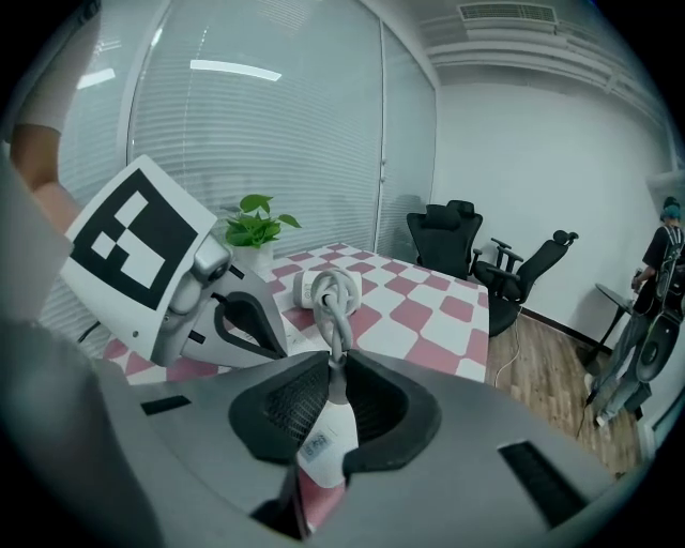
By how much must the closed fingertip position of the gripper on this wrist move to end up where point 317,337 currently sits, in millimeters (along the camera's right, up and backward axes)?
(-33, -51, -133)

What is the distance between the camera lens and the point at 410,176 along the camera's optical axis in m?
1.181

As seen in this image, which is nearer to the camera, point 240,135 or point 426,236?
point 240,135

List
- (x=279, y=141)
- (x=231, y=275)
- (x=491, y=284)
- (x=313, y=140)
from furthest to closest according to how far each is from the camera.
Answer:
1. (x=491, y=284)
2. (x=313, y=140)
3. (x=279, y=141)
4. (x=231, y=275)

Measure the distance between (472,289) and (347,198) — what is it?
66.6cm

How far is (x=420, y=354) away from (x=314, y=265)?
0.386m

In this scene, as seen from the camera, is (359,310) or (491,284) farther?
(491,284)

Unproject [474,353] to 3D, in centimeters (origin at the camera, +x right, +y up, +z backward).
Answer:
(20.9, -13.2, -19.9)

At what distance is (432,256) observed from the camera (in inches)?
42.91

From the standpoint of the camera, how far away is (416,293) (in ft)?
1.194

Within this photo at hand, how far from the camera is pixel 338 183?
2.318ft

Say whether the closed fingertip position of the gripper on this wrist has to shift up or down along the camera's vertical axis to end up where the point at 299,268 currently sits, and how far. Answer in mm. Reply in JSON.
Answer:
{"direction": "up", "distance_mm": 61}

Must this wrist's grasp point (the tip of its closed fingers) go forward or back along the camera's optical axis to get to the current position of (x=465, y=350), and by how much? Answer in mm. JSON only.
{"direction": "forward", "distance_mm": 101}

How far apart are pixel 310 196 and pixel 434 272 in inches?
21.57

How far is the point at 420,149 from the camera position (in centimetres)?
118.9

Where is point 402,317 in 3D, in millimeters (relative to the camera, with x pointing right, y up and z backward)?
(112, -87, -288)

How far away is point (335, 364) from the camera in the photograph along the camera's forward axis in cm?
10.0

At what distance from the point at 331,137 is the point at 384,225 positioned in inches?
26.33

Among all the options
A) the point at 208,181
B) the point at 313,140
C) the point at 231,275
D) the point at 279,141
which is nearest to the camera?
the point at 231,275

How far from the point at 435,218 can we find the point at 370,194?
552 mm

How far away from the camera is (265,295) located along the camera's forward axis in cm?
15.3

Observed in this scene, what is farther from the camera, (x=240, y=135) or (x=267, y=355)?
(x=240, y=135)

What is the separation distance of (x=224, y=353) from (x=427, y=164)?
1988 millimetres

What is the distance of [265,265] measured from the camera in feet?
1.328

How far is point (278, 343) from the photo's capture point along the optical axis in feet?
0.504

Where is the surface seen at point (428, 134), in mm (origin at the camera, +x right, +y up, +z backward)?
(875, 1398, -1252)

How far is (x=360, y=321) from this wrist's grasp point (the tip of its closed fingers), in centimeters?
18.0
